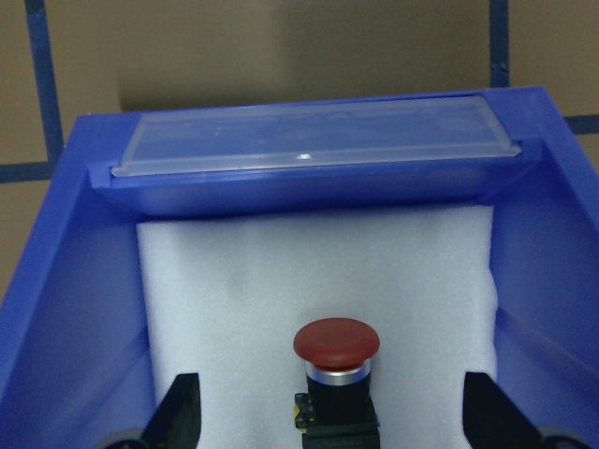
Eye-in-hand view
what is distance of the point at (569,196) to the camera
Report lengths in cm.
Its depth is about 15.7 centimetres.
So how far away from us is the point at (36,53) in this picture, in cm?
Approximately 22.2 centimetres.
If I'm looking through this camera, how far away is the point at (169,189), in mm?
It's roughly 174 millimetres from the lens.
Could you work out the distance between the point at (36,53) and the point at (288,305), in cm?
About 18.2 centimetres, straight-line.
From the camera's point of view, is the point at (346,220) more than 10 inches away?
nope
